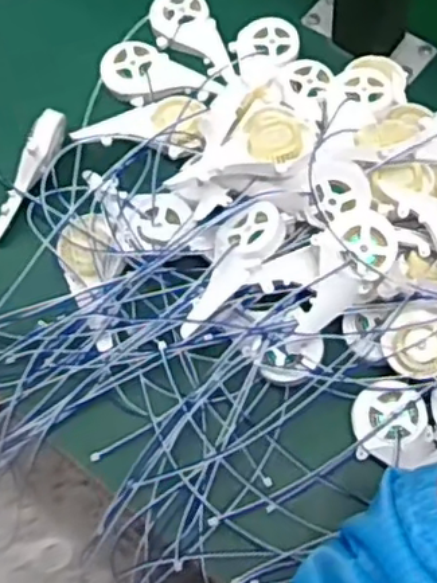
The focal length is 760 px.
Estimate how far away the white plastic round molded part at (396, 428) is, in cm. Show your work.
Opposite edges: (391, 379), (391, 466)
Actual span ≈ 5.1 cm
Span in the image = 466 − 379 = 87 px
Depth = focal length × actual span ÷ span in the image = 760 × 5.1 ÷ 87 = 44.6 cm
